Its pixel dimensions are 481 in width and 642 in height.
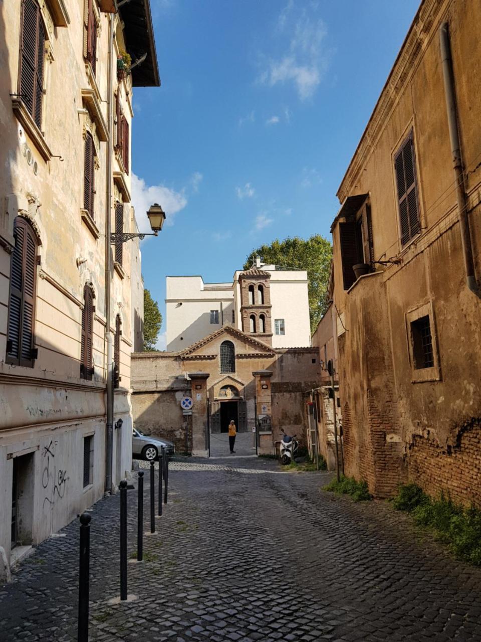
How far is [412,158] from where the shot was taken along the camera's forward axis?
8.90 metres

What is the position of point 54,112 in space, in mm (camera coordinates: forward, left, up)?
(8102, 2921, 3275)

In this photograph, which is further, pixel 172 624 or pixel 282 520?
pixel 282 520

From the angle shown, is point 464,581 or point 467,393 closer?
point 464,581

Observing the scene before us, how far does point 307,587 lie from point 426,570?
1.38m

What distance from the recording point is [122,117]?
47.4 feet

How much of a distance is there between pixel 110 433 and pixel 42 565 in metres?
5.33

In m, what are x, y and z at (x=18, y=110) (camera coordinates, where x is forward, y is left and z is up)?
(6.20, 2.66, 2.53)

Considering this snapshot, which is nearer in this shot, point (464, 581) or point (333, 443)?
point (464, 581)

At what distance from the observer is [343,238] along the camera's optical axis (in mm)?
12477

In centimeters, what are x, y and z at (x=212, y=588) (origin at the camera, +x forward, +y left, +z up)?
(512, 28, -265)

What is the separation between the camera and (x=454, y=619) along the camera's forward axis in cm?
423

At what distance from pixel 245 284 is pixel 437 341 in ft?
138

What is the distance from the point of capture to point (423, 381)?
27.7 ft

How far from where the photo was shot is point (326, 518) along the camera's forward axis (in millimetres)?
8594

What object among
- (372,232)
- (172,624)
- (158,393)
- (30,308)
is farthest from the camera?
(158,393)

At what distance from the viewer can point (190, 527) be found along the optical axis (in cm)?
808

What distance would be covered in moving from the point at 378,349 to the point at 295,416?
11.3m

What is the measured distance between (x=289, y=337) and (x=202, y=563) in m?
46.7

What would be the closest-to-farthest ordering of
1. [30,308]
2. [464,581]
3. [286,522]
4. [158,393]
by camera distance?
[464,581] < [30,308] < [286,522] < [158,393]

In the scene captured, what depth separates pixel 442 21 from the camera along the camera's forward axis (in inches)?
292

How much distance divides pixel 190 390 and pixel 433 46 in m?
17.8

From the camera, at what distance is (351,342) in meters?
11.3
